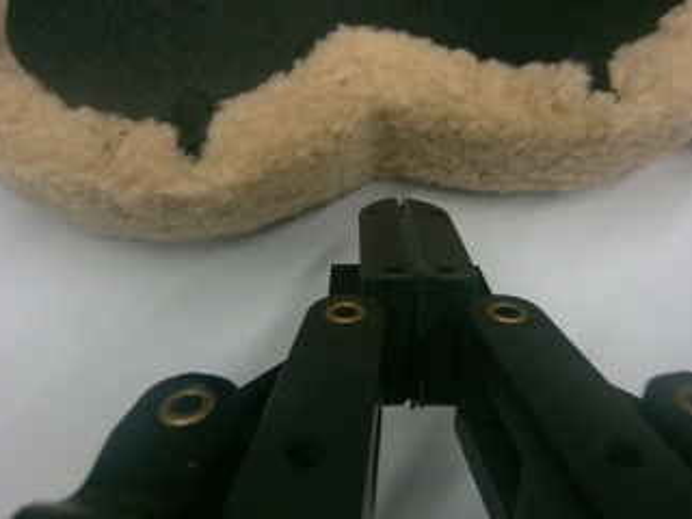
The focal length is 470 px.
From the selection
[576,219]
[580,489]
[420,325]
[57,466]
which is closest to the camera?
[580,489]

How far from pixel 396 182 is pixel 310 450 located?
0.09 metres

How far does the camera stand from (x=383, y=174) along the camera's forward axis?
0.13 metres

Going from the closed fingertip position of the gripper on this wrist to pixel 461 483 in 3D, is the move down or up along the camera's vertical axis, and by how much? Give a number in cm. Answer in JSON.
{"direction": "down", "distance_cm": 5.2}

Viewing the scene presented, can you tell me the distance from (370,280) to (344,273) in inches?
0.58

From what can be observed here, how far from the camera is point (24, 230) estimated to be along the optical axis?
13.4 cm

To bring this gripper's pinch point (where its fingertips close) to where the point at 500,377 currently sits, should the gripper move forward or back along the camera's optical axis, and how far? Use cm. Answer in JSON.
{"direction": "back", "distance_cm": 4.5}

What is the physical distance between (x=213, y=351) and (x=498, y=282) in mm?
72

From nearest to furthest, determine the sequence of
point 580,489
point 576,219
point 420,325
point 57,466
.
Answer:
point 580,489, point 420,325, point 57,466, point 576,219

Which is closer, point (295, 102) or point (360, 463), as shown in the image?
point (360, 463)

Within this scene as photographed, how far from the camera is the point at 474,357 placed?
7.1cm

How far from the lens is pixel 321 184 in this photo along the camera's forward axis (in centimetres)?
12.6

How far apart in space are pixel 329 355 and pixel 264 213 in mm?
67

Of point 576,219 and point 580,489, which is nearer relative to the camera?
point 580,489

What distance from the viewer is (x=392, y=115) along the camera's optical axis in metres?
0.12

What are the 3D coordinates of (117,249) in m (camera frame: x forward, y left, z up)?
(0.130, 0.062, 0.003)

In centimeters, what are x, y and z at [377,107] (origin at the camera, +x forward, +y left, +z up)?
(11.4, -0.8, 3.7)

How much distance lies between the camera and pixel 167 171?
0.11 meters

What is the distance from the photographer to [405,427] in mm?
98

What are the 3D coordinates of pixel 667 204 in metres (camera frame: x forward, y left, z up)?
(0.128, -0.091, 0.016)

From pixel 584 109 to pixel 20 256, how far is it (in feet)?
0.50

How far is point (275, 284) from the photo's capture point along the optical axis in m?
0.12

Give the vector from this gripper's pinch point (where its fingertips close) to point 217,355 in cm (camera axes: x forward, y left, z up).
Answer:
(0.9, 4.1, -2.8)

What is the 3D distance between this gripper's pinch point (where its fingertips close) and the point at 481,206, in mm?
37

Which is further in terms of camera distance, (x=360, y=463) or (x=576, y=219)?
(x=576, y=219)

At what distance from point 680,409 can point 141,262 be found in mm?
122

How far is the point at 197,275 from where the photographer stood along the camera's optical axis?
0.13m
